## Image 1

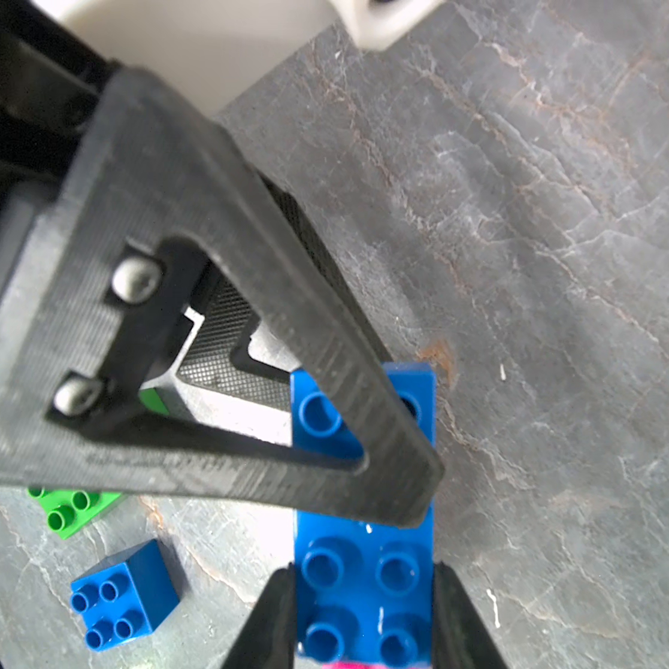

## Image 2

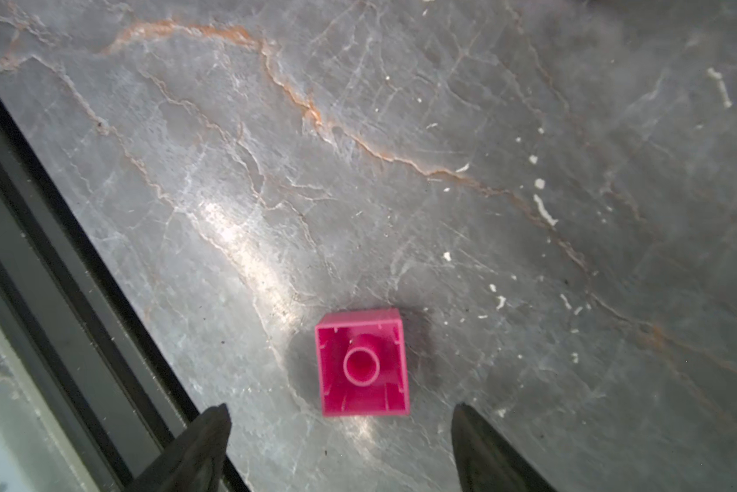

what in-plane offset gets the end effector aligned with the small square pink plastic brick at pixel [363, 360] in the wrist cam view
Right by 0.3 in, up by 0.2 in
